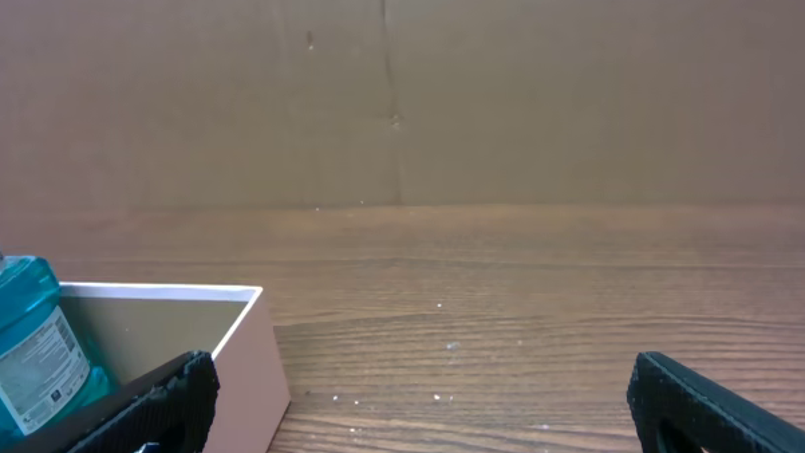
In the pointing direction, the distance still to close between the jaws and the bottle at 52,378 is 13.2 cm.
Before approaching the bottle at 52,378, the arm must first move 23.1 cm left and 13.5 cm down.
